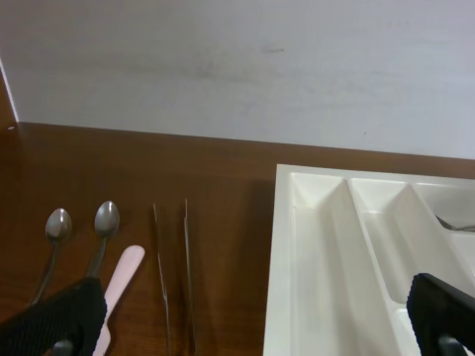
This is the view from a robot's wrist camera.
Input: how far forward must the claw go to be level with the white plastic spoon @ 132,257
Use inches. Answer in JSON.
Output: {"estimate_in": 7.6}
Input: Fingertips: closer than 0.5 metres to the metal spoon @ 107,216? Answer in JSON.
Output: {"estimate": true}
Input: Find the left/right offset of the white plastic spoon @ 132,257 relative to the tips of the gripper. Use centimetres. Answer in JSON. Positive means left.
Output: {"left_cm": 13.3}
